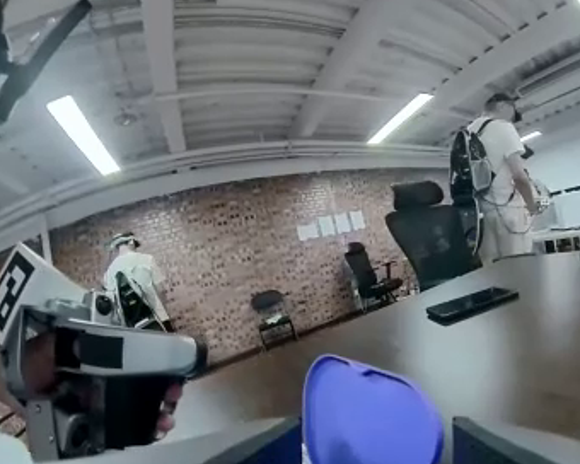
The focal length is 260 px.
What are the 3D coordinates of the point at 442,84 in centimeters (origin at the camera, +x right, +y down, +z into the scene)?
(190.2, -214.7, 303.4)

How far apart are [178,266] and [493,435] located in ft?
12.294

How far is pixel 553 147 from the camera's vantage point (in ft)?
10.933

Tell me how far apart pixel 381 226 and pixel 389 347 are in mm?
4243

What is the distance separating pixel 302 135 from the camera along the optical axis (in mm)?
3640

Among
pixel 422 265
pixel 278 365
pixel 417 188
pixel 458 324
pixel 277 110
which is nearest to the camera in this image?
pixel 458 324

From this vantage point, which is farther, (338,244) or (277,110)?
(338,244)

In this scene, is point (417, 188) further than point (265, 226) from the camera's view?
No

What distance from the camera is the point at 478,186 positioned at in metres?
1.292

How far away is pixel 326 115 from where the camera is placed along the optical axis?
3.720 metres

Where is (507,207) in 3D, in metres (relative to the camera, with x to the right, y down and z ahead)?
(1.240, -0.217, 1.189)

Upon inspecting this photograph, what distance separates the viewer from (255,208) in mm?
3869

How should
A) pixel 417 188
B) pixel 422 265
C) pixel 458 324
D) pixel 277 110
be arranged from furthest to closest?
pixel 277 110 → pixel 417 188 → pixel 422 265 → pixel 458 324

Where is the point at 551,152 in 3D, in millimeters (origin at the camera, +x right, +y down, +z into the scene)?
(4753, -1908, 3387)

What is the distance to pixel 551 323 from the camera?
19.4 centimetres

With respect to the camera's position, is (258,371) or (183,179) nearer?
(258,371)

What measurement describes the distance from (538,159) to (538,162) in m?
0.070

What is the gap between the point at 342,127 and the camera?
4.096m

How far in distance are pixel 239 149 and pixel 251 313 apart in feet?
7.033

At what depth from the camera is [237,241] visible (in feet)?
12.154

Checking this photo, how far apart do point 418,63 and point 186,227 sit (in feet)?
11.531

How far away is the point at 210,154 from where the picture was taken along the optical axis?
11.227 feet

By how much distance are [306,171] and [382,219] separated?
1541 mm
